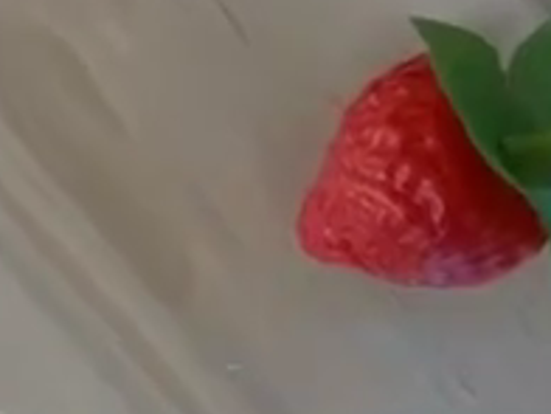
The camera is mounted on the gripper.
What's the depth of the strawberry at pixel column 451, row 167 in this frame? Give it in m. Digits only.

0.118

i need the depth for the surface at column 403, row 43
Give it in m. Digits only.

0.145

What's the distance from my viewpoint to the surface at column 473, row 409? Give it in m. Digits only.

0.159

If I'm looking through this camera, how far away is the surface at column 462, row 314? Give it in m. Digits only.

0.155

